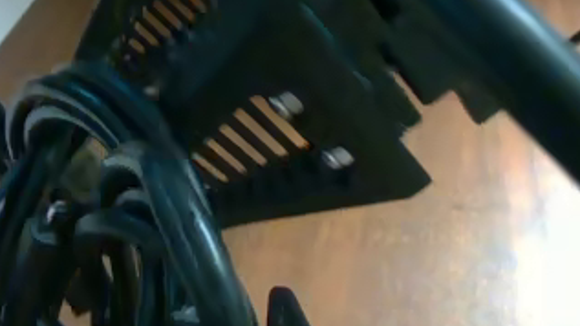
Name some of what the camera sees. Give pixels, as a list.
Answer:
- cables [101,235]

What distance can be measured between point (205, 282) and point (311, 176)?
54mm

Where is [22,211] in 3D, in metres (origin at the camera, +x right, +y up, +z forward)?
(-0.063, -0.011, 0.136)

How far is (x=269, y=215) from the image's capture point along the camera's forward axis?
142mm

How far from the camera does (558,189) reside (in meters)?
0.54

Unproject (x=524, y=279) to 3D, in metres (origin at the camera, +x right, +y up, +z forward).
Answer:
(0.184, -0.091, 0.494)

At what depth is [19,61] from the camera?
29.68 inches

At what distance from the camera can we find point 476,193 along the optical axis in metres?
0.55

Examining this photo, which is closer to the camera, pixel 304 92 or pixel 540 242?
pixel 304 92

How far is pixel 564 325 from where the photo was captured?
46.8cm

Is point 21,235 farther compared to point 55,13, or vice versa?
point 55,13

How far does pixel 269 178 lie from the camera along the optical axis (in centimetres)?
13.9

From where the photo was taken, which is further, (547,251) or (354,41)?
(547,251)

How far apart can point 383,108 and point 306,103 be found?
1.5cm

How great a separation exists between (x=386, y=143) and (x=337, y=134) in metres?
0.01

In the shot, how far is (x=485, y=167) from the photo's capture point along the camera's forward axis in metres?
0.56

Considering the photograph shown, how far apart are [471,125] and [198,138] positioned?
1.686 feet

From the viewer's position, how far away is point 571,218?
524 mm
